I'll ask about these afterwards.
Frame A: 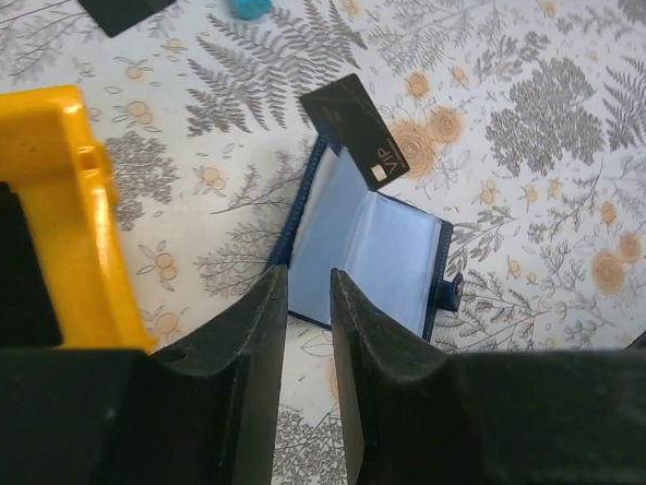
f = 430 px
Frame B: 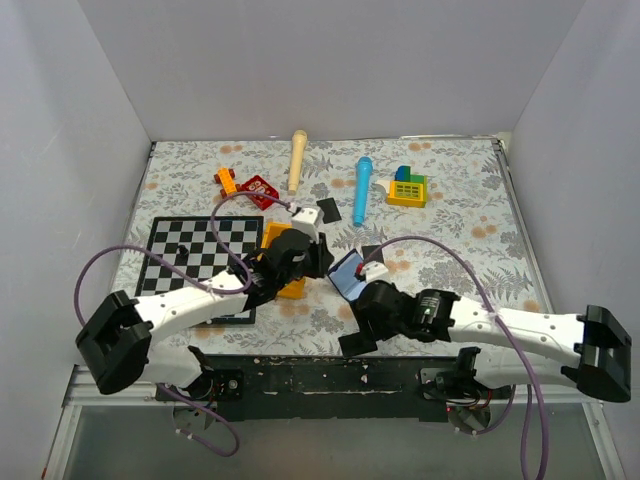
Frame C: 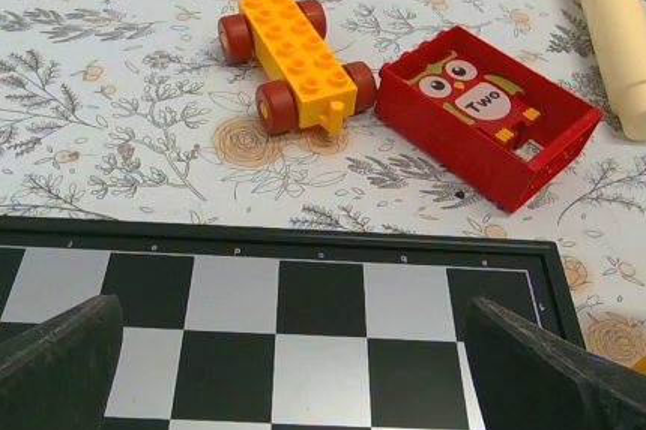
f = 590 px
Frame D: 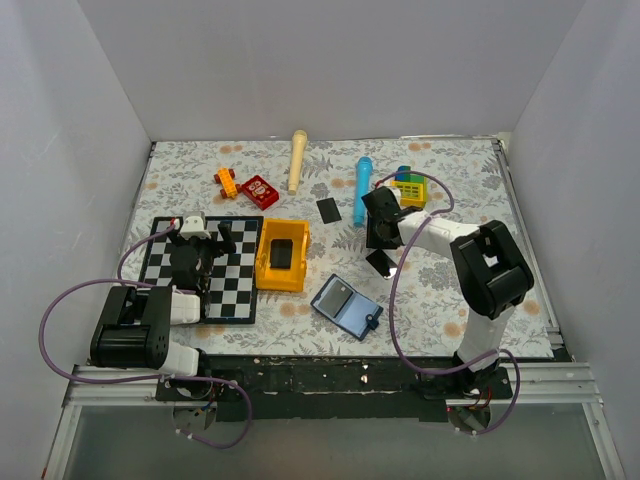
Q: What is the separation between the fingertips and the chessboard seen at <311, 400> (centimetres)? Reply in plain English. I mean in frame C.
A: 7.5 centimetres away.
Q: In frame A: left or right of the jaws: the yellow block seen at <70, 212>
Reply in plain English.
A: I'd say left.
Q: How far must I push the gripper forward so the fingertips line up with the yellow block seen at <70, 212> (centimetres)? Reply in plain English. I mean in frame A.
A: About 7.8 centimetres.
